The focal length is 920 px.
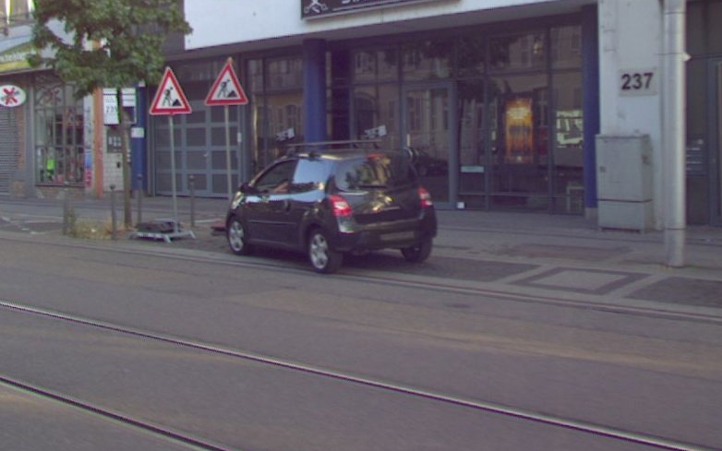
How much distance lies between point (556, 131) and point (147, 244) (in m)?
7.45

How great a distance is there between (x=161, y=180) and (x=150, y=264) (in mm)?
13048

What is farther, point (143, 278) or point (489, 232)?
point (489, 232)

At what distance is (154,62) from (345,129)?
5.61m

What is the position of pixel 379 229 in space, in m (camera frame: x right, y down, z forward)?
(0.22, 0.04, 11.27)

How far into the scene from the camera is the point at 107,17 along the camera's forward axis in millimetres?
15303

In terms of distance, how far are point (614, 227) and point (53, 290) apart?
821cm

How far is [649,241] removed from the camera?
13.2m

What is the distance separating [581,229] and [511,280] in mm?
4573

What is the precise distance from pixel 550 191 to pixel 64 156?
15129 mm

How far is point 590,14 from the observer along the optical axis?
15195 millimetres

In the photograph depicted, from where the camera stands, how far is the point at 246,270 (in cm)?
1198

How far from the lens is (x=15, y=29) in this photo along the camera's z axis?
26.4 metres

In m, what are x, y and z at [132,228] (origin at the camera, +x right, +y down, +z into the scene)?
(-4.24, 0.03, 17.21)

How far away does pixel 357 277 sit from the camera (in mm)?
11186

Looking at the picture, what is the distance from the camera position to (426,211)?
1159 centimetres

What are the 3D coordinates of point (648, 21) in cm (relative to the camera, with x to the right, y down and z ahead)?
(434, -299, 1365)

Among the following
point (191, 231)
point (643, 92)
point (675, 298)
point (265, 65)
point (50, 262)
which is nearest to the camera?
point (675, 298)

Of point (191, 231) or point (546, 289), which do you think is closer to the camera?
point (546, 289)

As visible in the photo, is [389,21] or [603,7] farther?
[389,21]

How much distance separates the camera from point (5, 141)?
3430 cm

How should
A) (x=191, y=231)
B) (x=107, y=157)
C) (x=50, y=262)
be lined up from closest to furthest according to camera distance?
(x=50, y=262) < (x=191, y=231) < (x=107, y=157)

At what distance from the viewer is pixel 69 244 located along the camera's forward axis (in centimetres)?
1595
